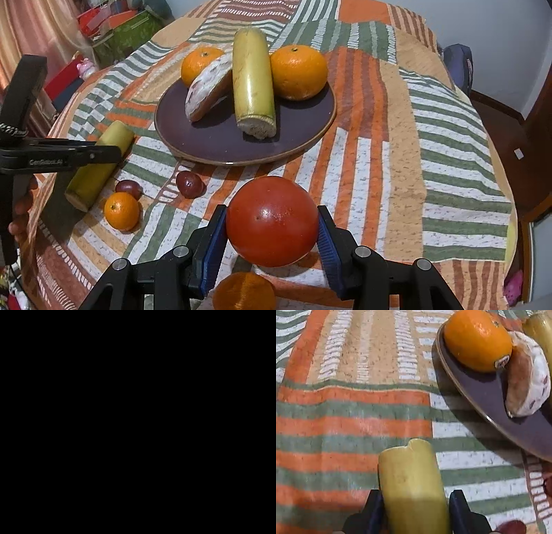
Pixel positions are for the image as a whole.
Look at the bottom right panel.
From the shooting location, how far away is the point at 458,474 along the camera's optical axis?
0.142 metres

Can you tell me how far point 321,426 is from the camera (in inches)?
5.29

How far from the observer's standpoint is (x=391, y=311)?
0.743ft

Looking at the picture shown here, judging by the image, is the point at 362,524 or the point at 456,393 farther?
the point at 456,393

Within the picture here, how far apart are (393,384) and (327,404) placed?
5.2 cm

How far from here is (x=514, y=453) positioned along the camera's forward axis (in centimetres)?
16.2

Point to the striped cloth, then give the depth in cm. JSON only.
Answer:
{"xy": [347, 355], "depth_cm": 16.7}

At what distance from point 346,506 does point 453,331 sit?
6.01 inches

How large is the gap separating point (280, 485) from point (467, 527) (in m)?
0.109

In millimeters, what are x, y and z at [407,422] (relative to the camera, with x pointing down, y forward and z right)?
(0, 151, -5)

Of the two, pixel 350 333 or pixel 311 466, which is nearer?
pixel 311 466

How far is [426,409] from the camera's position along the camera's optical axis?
16.0cm

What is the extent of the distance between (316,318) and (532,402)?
0.209m

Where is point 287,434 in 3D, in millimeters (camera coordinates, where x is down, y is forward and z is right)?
(7, 127, -84)

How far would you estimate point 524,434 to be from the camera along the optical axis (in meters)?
0.163

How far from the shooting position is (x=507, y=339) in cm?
16.4

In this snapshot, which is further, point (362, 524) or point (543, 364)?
point (543, 364)

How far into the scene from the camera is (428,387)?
17.0 cm
